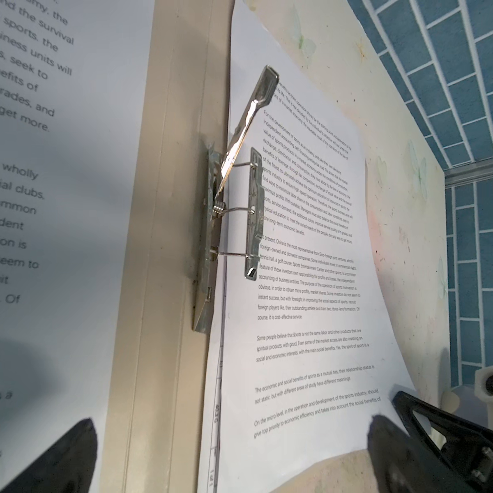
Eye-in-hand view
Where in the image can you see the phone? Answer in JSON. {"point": null}
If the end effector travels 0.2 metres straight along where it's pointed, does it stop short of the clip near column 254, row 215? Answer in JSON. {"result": false}
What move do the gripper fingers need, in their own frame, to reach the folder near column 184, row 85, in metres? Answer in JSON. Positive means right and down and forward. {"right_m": -0.025, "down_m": -0.104, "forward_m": 0.123}
